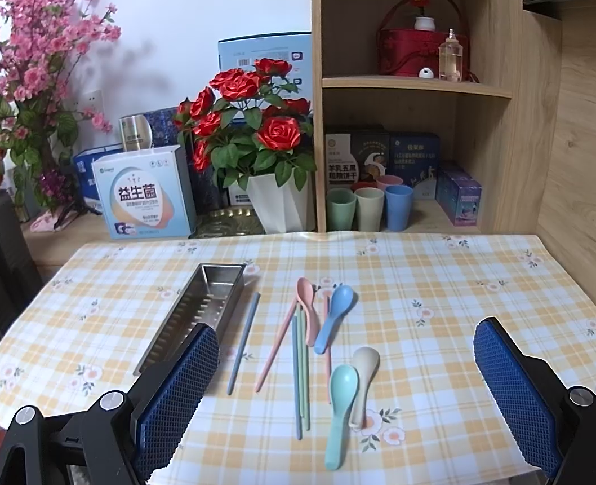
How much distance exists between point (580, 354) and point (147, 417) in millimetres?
599

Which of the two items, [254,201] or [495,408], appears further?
[254,201]

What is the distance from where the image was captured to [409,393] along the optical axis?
40.8 cm

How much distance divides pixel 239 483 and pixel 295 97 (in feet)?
2.964

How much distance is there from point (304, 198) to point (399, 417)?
1.726ft

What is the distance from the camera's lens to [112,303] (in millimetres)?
625

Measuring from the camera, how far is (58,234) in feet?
3.330

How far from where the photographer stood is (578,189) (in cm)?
54.1

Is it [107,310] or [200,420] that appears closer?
[200,420]

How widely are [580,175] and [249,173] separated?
69.6cm

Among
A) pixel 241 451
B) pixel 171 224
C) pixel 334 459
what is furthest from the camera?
pixel 171 224

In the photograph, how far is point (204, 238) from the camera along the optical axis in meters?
0.901

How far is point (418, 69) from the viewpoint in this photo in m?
0.759

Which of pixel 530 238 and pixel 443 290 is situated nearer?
pixel 443 290

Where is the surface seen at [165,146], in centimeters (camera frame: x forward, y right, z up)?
(91.7, -38.4, 26.8)

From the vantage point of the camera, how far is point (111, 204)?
88.4 centimetres

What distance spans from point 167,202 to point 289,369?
0.596 m

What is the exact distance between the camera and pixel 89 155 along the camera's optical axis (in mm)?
1029

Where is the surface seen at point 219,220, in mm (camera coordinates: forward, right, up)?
(987, -227, 61)

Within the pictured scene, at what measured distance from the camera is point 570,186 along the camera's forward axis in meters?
0.570

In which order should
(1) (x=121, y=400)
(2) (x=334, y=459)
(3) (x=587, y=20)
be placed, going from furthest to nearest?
(3) (x=587, y=20) → (2) (x=334, y=459) → (1) (x=121, y=400)

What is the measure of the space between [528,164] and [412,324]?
0.480 metres

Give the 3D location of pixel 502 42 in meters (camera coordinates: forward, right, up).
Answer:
(0.584, 0.443, 0.452)
